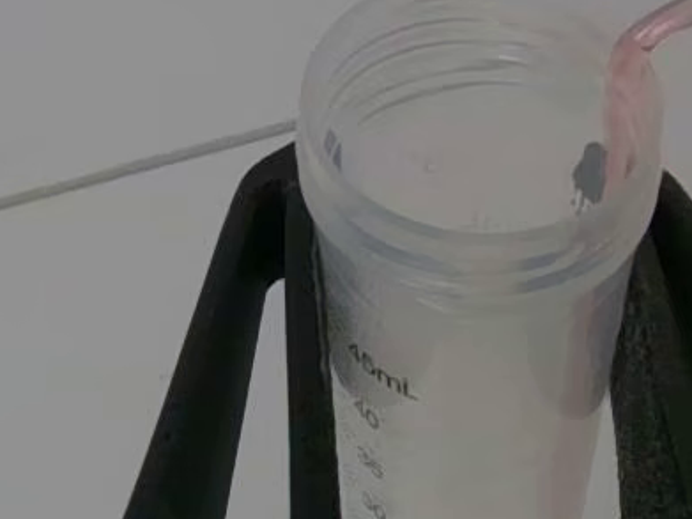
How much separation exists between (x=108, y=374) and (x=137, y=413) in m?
0.017

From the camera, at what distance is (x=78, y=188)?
396 mm

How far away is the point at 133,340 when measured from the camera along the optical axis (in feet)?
1.193

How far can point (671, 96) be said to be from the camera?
381mm

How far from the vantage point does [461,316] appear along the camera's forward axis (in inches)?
4.20

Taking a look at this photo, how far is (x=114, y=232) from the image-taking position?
15.05 inches

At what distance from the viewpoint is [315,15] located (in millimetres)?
415

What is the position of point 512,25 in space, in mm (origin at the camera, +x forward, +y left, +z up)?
(126, -19, 26)

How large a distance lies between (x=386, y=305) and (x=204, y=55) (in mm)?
317

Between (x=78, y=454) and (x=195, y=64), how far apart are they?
14.5cm

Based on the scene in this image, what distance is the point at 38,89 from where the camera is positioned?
1.358 feet

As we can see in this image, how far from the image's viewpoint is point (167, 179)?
15.34 inches

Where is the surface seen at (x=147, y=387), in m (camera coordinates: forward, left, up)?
(0.356, 0.061, -0.039)
